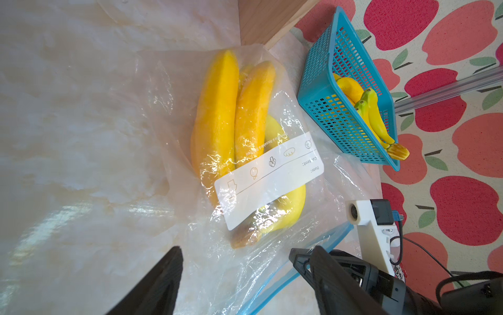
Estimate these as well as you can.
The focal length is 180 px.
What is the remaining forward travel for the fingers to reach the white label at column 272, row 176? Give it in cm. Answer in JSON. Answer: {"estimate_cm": 9.1}
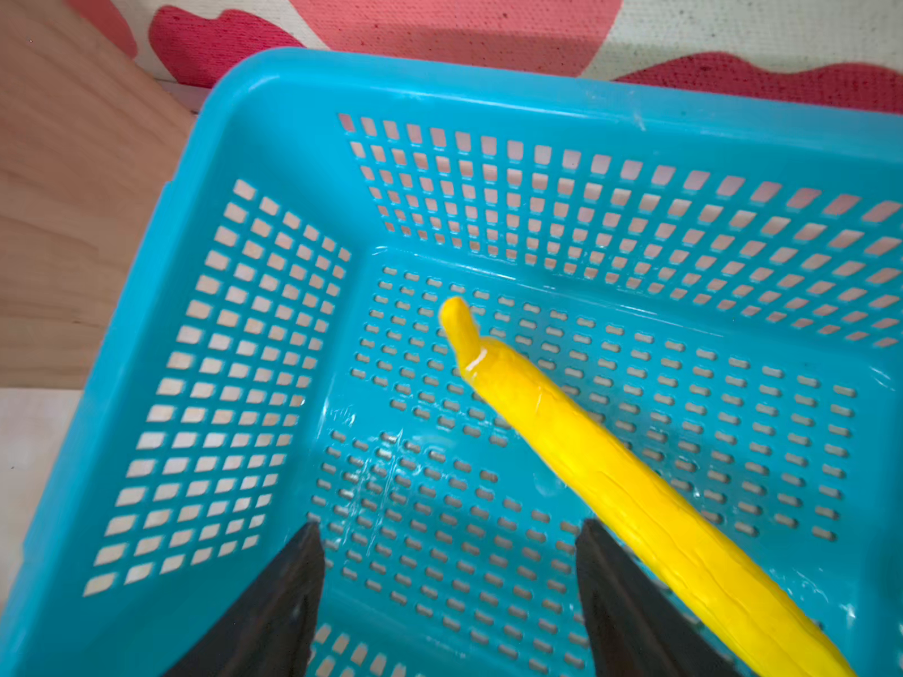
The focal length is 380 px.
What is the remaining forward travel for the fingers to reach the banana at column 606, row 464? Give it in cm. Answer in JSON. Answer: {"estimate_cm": 5.8}
